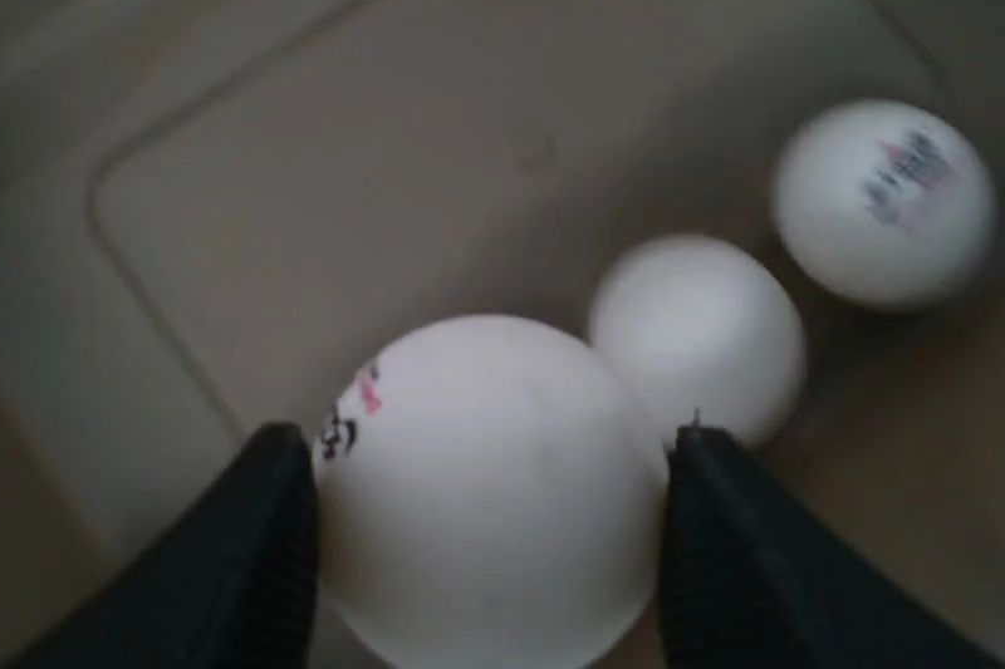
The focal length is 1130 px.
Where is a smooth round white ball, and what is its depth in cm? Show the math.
Position in the image: (883, 183)
Endpoints: (784, 154), (985, 255)
Size in the image = √((985 - 784)² + (255 - 154)²) = 225 px
True size ≈ 4.4 cm
Distance = focal length · true size / size in the image = 1130 · 4.4 / 225 = 22.1 cm
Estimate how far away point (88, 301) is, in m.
0.237
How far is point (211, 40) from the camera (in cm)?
25.5
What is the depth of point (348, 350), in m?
0.237
